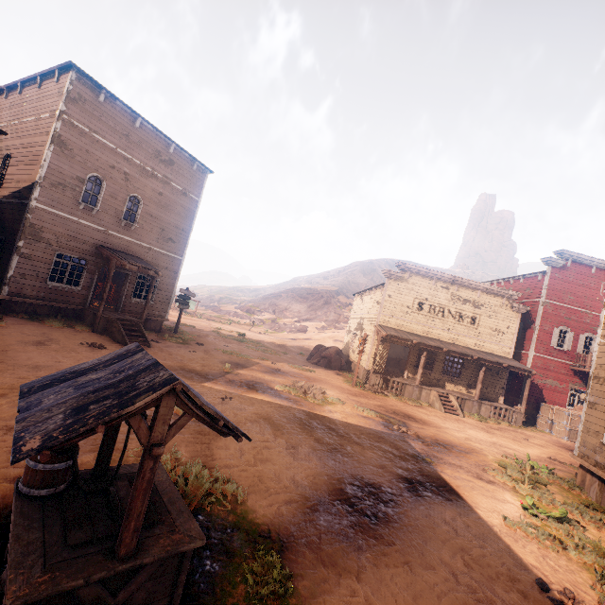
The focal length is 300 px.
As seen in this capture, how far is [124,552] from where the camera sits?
8.34 ft

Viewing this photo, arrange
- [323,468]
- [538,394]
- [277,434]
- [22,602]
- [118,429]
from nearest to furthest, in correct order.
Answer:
[22,602]
[118,429]
[323,468]
[277,434]
[538,394]

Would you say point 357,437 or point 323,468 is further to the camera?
point 357,437

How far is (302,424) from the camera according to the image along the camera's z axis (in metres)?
9.30

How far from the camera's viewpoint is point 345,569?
4133mm

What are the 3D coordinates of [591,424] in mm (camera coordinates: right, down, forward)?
(9465, 4012, 9914)

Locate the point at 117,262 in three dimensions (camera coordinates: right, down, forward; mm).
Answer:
(-8596, -1869, 14070)

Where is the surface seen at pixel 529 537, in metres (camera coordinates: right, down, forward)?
(4.65, 4.80, 6.18)

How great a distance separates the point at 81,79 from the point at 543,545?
21684mm

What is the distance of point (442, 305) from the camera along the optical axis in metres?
21.7

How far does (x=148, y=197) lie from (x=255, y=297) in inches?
2246

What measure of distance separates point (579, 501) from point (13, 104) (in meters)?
28.8

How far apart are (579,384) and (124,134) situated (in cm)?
3308

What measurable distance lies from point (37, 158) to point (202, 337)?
525 inches

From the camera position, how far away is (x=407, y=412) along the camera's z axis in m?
15.2

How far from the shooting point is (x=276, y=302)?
61156mm

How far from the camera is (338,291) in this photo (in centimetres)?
6406

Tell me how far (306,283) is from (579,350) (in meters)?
56.8

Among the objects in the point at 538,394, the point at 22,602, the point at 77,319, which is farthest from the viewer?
the point at 538,394

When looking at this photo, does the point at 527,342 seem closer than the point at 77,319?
No

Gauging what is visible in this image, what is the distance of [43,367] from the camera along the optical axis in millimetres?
8484

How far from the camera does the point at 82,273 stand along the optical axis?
14.8 meters

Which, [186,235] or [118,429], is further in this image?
[186,235]
